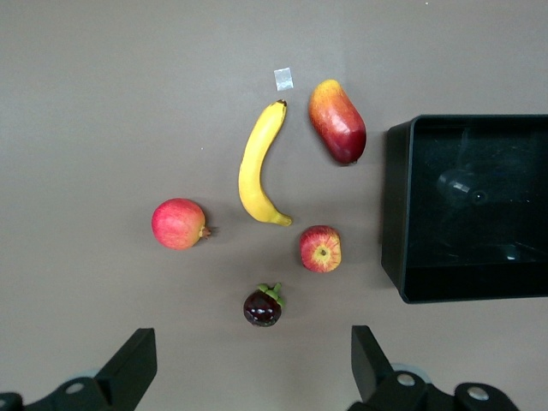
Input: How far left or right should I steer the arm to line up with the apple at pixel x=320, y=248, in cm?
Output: 7.4 centimetres right
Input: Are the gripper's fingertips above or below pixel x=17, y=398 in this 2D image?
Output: above
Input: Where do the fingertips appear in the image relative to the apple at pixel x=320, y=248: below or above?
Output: below
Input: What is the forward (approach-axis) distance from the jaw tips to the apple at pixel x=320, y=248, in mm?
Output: 320 millimetres
